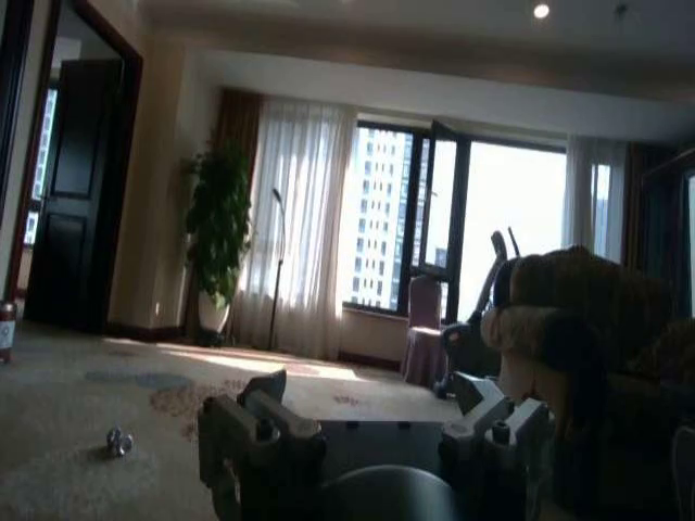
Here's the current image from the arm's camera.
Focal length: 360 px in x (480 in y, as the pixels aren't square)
| real distance the surface at (516, 341) to the surface at (86, 94) | 4.1 meters |
| the surface at (602, 481) distance from the surface at (36, 109) | 3.8 meters |
| the surface at (577, 187) depth estimate | 4.1 meters |
